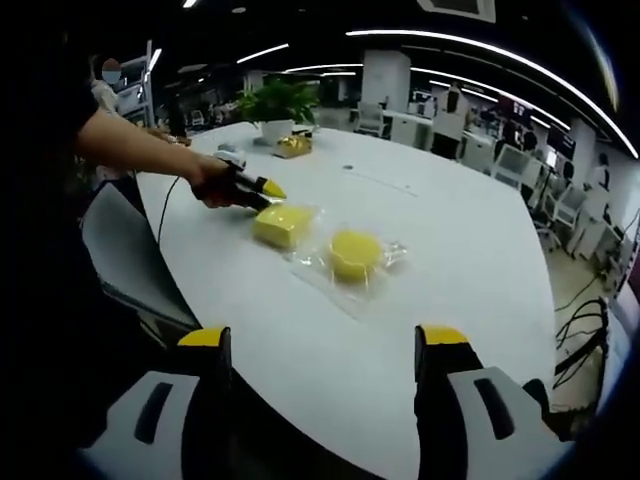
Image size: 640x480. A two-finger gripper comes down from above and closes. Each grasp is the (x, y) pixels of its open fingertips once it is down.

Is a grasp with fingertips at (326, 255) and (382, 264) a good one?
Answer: Yes

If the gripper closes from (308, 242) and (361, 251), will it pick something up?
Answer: No

